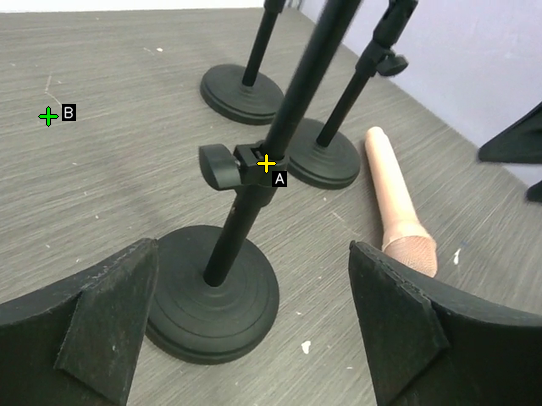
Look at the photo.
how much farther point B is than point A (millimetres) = 170
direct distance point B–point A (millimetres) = 280
